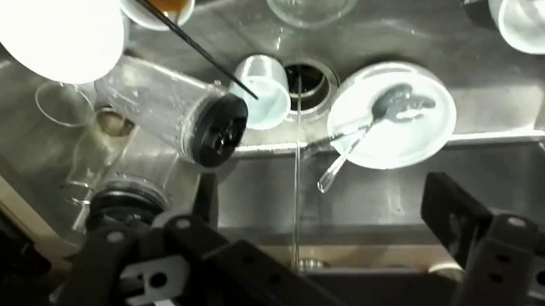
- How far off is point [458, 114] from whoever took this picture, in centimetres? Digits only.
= 56.7
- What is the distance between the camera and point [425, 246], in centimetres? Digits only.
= 50.2
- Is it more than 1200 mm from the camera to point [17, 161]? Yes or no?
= No.
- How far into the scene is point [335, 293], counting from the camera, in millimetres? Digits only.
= 89
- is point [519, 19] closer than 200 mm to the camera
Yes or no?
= No.
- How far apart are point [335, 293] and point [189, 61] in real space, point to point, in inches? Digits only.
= 19.1
